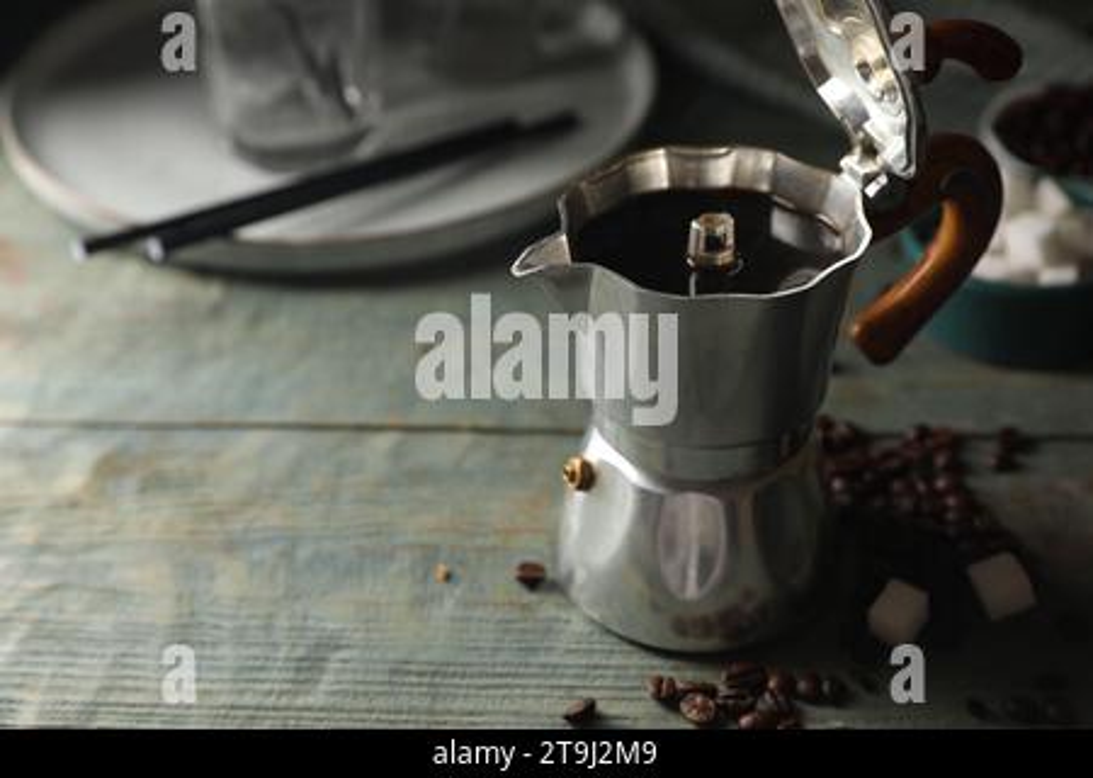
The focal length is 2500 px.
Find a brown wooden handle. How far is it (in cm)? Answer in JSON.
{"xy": [948, 249], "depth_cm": 72.6}
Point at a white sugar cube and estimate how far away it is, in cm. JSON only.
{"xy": [1001, 587], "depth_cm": 74.9}
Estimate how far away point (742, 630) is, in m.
0.74
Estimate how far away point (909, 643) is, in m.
0.74
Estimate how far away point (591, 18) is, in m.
1.05
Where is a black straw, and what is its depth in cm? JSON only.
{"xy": [321, 190], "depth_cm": 91.4}
